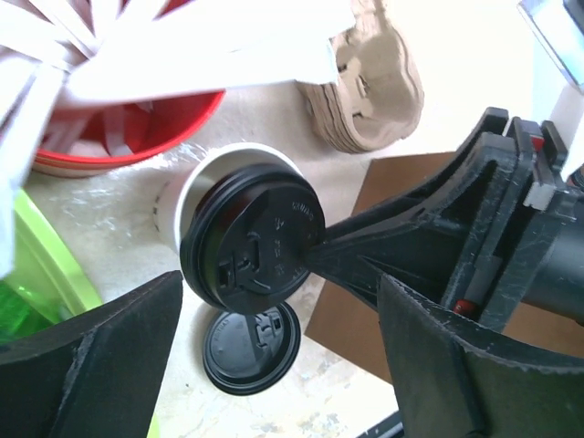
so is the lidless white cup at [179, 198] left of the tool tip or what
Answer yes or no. yes
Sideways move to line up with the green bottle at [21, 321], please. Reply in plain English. To line the gripper up with the green bottle at [21, 321], it needs to move 14.9 cm to the left.
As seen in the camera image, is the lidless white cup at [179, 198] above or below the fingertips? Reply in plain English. The lidless white cup at [179, 198] appears above the fingertips in the camera image.
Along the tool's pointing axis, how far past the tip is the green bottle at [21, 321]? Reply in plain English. The green bottle at [21, 321] lies ahead of the gripper tips, along the gripper axis, by 1.2 cm.
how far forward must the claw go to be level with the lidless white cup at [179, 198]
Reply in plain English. The remaining forward travel before the fingers are even with the lidless white cup at [179, 198] is 5.2 cm.
